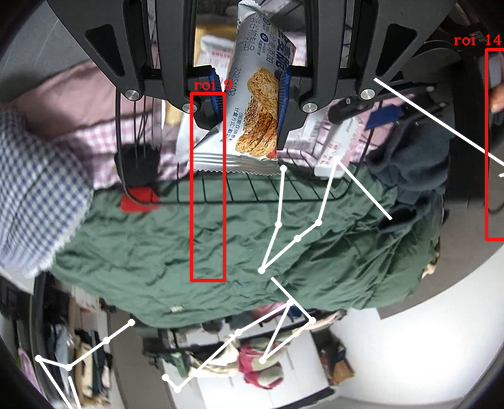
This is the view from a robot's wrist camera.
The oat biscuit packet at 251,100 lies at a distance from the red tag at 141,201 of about 25 cm.
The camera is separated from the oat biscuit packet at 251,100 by 9 cm.
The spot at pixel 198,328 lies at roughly 142 cm from the camera.
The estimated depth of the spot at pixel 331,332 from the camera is 212 cm.
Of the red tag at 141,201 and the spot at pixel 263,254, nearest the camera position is the red tag at 141,201.
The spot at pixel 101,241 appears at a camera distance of 33 cm.
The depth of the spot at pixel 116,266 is 45 cm.
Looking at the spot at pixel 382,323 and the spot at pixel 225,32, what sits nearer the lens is the spot at pixel 225,32.
